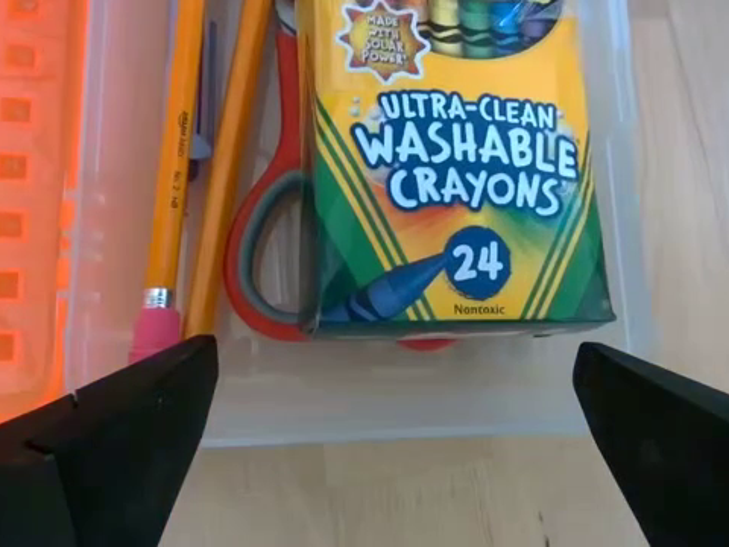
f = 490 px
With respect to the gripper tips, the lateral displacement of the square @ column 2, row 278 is 11 centimeters to the left.
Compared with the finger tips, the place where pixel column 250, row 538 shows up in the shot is lower.
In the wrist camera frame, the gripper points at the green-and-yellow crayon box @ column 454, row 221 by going up.
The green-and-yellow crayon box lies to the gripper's right.
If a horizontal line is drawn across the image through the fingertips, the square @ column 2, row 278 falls above it.
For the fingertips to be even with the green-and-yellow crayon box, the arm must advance 1 centimeter.
